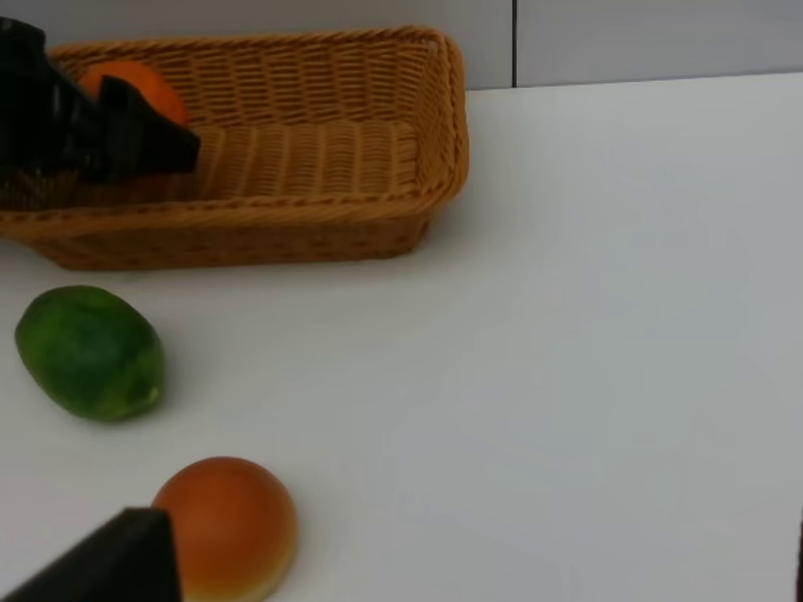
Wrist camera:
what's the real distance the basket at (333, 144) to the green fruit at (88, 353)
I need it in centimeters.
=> 26.4 centimeters.
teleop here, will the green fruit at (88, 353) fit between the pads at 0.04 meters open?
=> Nope.
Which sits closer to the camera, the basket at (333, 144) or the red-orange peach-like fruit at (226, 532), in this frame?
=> The red-orange peach-like fruit.
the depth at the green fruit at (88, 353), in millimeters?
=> 438 millimeters.
